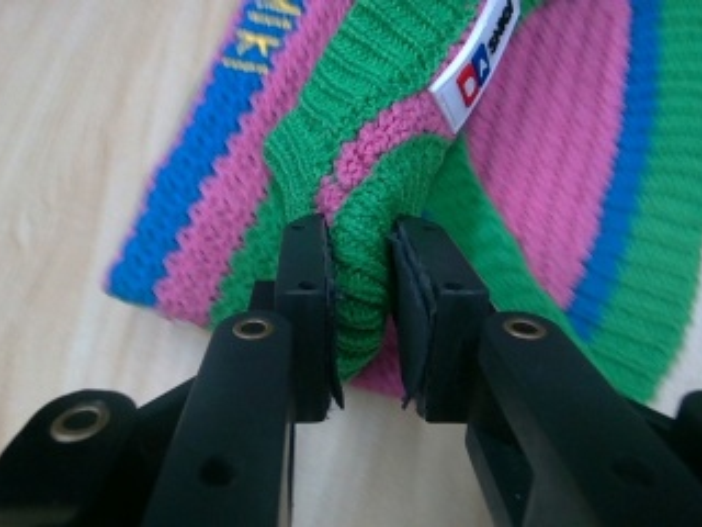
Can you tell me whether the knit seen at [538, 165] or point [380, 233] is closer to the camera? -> point [380, 233]
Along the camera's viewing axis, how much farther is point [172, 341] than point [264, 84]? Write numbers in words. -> three centimetres
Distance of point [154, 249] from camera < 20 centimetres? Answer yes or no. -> yes
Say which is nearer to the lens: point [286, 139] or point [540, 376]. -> point [540, 376]
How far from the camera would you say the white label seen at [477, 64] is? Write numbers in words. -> eleven centimetres
